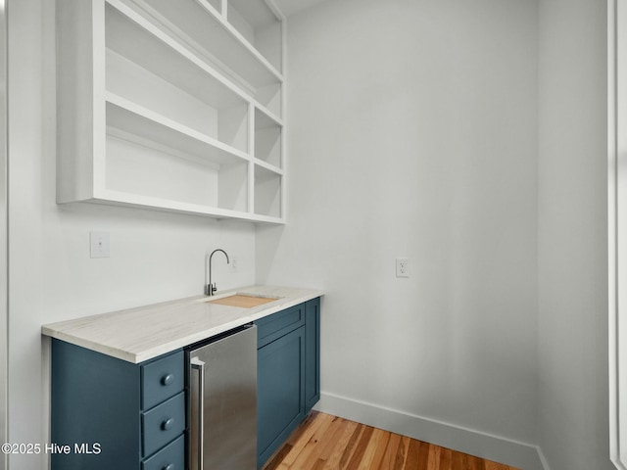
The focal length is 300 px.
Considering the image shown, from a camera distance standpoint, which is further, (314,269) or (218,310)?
(314,269)

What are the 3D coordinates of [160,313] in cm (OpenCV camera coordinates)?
(-73, 37, 142)

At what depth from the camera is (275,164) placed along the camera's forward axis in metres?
2.30

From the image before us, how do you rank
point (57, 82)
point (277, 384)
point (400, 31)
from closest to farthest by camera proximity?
point (57, 82) < point (277, 384) < point (400, 31)

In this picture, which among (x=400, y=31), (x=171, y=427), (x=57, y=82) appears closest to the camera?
(x=171, y=427)

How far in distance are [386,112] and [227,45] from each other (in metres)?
1.09

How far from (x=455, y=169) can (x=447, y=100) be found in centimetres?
43

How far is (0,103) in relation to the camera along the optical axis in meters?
1.09

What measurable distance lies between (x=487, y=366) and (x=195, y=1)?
8.24ft

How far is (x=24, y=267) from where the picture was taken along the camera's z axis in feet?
3.72

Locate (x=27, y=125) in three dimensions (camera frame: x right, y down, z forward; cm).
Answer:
(-110, -42, 115)

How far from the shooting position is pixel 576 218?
1.21m

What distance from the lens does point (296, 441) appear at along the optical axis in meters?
1.80

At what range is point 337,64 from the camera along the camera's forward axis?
7.02 feet

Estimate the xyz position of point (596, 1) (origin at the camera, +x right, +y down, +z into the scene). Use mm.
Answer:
(1012, -836, 1074)

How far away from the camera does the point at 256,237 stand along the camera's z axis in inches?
95.8

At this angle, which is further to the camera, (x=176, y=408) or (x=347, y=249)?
(x=347, y=249)

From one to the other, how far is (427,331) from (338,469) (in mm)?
897

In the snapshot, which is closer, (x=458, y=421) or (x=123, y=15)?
(x=123, y=15)

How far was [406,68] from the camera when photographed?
76.1 inches

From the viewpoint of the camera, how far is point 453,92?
71.0 inches

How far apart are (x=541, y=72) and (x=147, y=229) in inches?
88.1

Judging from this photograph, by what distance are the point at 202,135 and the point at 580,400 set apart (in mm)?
2056
